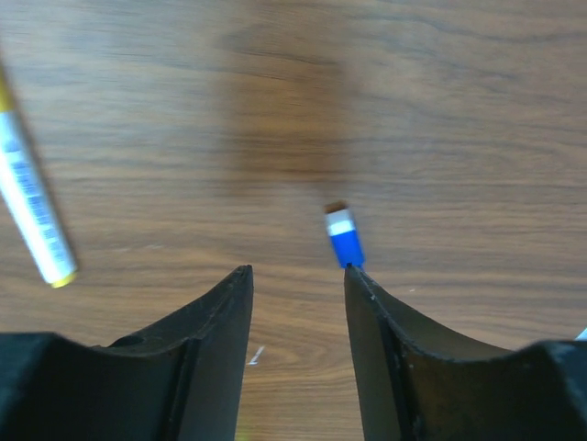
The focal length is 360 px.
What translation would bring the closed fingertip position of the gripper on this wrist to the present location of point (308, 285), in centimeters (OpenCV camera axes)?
(0.6, 1.7, 6.3)

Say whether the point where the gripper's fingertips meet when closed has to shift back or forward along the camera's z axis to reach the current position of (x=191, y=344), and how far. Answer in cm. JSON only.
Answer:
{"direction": "back", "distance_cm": 8.0}

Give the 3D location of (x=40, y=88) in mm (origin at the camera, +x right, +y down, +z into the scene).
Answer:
(-101, -53, 139)

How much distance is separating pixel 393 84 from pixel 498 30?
4.2 cm

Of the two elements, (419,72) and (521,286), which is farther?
(521,286)

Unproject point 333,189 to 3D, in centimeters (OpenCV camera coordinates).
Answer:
(1.6, -1.7, 17.3)

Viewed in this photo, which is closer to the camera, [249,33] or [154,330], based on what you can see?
[154,330]

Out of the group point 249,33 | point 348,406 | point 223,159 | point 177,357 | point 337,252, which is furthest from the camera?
point 348,406

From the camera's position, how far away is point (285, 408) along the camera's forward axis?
0.997 feet

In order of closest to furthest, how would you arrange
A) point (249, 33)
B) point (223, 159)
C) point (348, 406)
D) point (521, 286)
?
1. point (249, 33)
2. point (223, 159)
3. point (521, 286)
4. point (348, 406)

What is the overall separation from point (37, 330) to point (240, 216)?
0.162 m

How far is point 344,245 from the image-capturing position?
0.585ft

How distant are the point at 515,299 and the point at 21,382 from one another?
10.20 inches

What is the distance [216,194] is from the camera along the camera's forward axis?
0.171 metres

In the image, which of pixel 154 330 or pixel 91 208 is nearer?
pixel 154 330

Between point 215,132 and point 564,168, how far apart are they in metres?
0.165

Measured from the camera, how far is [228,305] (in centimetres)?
10.0

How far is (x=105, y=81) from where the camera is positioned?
0.138m

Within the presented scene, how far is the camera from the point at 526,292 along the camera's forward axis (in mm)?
226

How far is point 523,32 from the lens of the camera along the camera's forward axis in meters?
0.135

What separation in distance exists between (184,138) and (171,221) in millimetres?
47

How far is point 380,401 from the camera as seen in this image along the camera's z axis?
83 millimetres

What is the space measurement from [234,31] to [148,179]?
0.249ft

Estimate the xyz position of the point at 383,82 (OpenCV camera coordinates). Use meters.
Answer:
(0.033, -0.057, 0.144)

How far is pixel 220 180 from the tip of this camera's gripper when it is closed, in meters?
0.056

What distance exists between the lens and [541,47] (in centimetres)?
13.8

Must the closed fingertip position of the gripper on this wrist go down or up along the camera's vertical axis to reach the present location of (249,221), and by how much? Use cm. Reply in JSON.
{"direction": "up", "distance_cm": 2.0}
